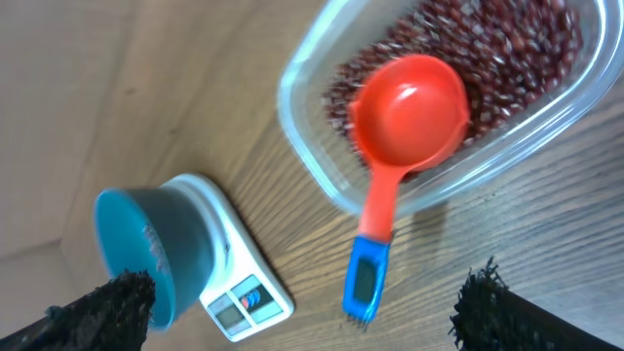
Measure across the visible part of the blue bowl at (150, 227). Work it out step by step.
Real size ≈ 14.5 cm
Opposite edges: (112, 189), (197, 299)
Size in pixels = sqrt((197 - 112)^2 + (299 - 189)^2) = 139 px
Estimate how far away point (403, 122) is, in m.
0.188
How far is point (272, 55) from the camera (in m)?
0.297
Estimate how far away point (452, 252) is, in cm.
23.9
